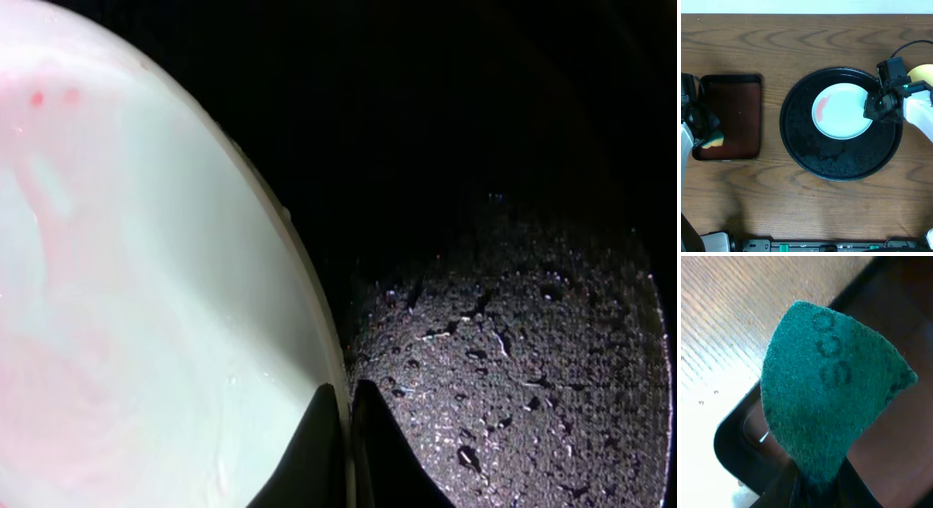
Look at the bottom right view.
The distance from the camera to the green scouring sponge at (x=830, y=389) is 3.0 in.
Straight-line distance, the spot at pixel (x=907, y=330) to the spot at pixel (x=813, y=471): 6.2 in.
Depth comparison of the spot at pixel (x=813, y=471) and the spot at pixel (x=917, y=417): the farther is the spot at pixel (x=917, y=417).
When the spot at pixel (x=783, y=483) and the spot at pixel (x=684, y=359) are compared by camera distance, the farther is the spot at pixel (x=684, y=359).
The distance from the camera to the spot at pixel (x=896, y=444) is 7.9 in.
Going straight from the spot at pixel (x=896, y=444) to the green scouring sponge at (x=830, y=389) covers 6.0 in.
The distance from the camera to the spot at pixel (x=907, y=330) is 7.4 in.
